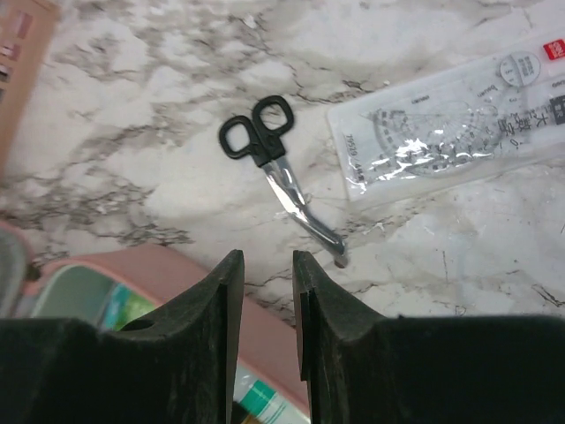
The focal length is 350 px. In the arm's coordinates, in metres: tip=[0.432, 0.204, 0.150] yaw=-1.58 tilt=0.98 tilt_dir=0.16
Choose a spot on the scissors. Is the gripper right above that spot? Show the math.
Scissors: pixel (266, 147)
Going straight down, the gripper lands at: (311, 249)
Error right in the picture ≈ -0.034 m
Error up in the picture ≈ 0.080 m
Picture right, in the arm's axes = (cos(yaw), sin(yaw)) = (cos(-1.58), sin(-1.58)) = (-0.009, -1.000)
Picture up, in the arm's axes = (-sin(yaw), cos(yaw)) = (1.000, -0.009)
Move = error right × picture right + error up × picture up = -0.034 × (-0.009, -1.000) + 0.080 × (1.000, -0.009) = (0.080, 0.033) m
Goal = tip + move = (0.432, 0.204) + (0.080, 0.033) = (0.512, 0.237) m
Distance to move = √(0.080² + 0.033²) = 0.087 m
Lined up (within 0.02 m)? 0.087 ≥ 0.02, so no
